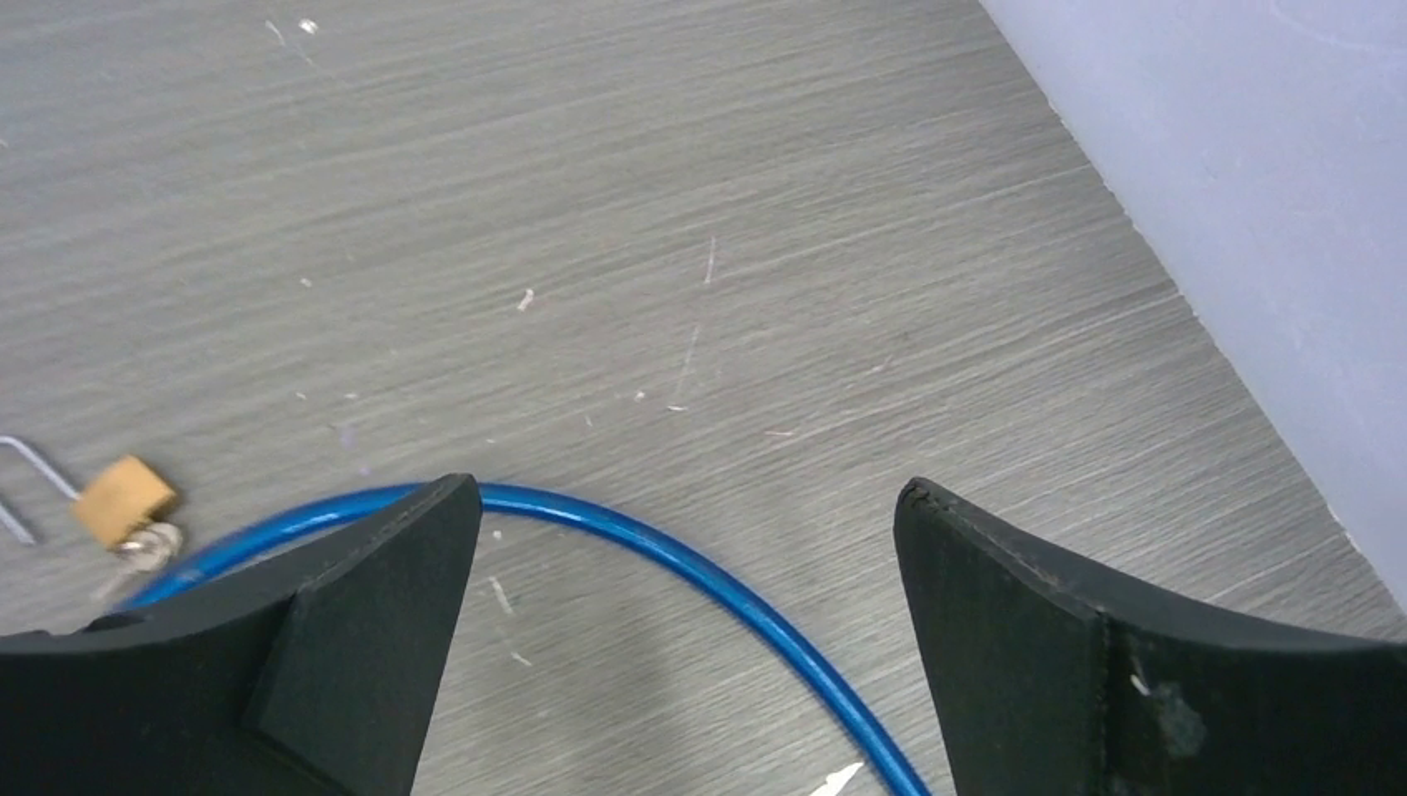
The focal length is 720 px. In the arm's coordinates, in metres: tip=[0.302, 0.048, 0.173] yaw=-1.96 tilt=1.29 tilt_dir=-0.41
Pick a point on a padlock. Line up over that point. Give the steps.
Padlock: pixel (125, 499)
Going straight down, the gripper lands at: (658, 604)
Offset right in the image ≈ -0.209 m
Offset up in the image ≈ 0.034 m
Image right, in the arm's axes = (cos(yaw), sin(yaw)) = (cos(-1.96), sin(-1.96)) = (-0.379, -0.925)
Image up, in the arm's axes = (-sin(yaw), cos(yaw)) = (0.925, -0.379)
Move = offset right × image right + offset up × image up = -0.209 × (-0.379, -0.925) + 0.034 × (0.925, -0.379) = (0.111, 0.180) m
Goal = tip + move = (0.302, 0.048) + (0.111, 0.180) = (0.413, 0.228) m
Length of the move = √(0.111² + 0.180²) = 0.211 m
Lined up to begin with (within 0.02 m)? 0.211 ≥ 0.02, so no
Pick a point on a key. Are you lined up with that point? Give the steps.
Key: pixel (155, 541)
Going straight down, the gripper lands at: (658, 604)
Offset right in the image ≈ -0.197 m
Offset up in the image ≈ 0.020 m
Image right, in the arm's axes = (cos(yaw), sin(yaw)) = (cos(-1.96), sin(-1.96)) = (-0.379, -0.925)
Image up, in the arm's axes = (-sin(yaw), cos(yaw)) = (0.925, -0.379)
Move = offset right × image right + offset up × image up = -0.197 × (-0.379, -0.925) + 0.020 × (0.925, -0.379) = (0.093, 0.175) m
Goal = tip + move = (0.302, 0.048) + (0.093, 0.175) = (0.395, 0.223) m
Length of the move = √(0.093² + 0.175²) = 0.198 m
Lined up (within 0.02 m)? 0.198 ≥ 0.02, so no
